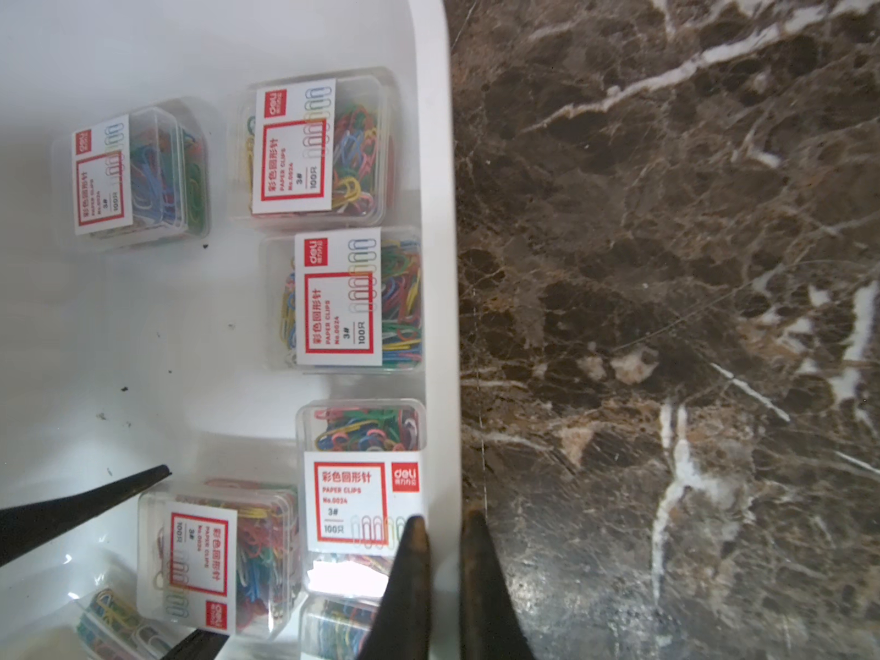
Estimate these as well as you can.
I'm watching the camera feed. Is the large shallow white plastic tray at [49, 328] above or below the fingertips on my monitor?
above
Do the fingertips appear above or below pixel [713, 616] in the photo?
above
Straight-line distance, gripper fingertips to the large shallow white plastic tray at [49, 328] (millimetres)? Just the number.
244
